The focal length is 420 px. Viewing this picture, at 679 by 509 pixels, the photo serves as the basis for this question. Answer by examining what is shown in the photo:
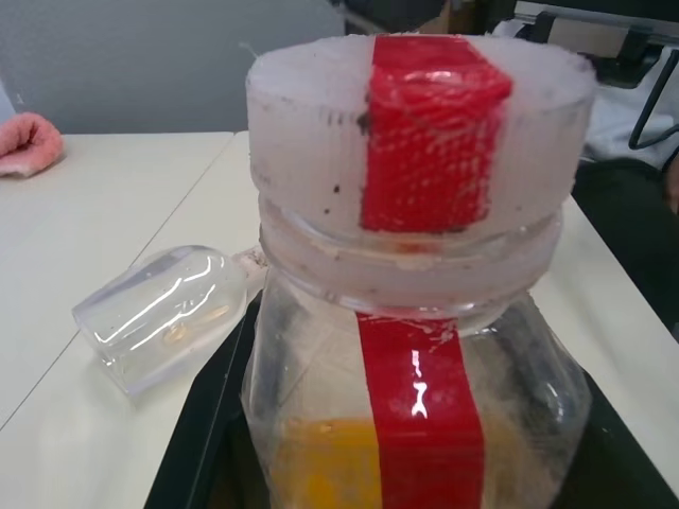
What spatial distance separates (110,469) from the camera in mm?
202

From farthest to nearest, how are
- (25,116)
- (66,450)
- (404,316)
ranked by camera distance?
(25,116)
(66,450)
(404,316)

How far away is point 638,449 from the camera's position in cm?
6.0

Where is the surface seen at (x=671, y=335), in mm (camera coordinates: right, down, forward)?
(204, 48, 254)

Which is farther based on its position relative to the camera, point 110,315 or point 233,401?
point 110,315

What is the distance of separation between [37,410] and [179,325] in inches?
3.71

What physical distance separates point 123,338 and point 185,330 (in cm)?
3.2

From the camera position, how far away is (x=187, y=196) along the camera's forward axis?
42.7 centimetres

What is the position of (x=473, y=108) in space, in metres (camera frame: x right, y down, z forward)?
(0.018, -0.020, 0.055)

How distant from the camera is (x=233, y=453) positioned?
0.200 feet

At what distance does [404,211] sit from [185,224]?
358mm

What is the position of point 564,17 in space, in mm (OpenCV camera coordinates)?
(69, -74, 126)

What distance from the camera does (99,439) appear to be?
21.4cm

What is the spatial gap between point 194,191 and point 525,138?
1.378 ft

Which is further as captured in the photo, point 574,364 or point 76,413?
point 76,413

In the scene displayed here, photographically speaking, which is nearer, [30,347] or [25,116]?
[30,347]

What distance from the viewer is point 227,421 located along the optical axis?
0.197 ft

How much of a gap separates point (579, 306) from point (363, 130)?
27.4 centimetres

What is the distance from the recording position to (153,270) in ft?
0.743

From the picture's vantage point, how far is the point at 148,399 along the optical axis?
23.2cm

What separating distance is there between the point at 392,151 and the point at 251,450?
4.8cm

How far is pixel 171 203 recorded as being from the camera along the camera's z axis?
0.419 m

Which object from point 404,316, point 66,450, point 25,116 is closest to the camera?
point 404,316
